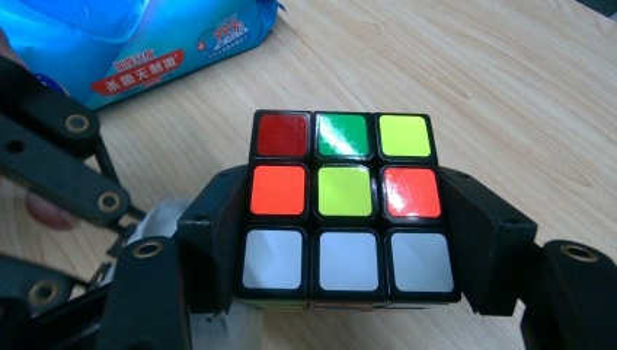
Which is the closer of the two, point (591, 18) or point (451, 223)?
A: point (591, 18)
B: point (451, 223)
B
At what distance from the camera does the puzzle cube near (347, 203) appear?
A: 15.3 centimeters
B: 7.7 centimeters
B
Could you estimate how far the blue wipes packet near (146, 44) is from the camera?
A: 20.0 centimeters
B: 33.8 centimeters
A
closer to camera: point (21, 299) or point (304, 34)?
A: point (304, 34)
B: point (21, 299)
B
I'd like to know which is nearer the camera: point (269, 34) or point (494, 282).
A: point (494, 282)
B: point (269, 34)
A
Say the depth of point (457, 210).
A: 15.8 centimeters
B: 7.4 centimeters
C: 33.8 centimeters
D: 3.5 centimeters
B
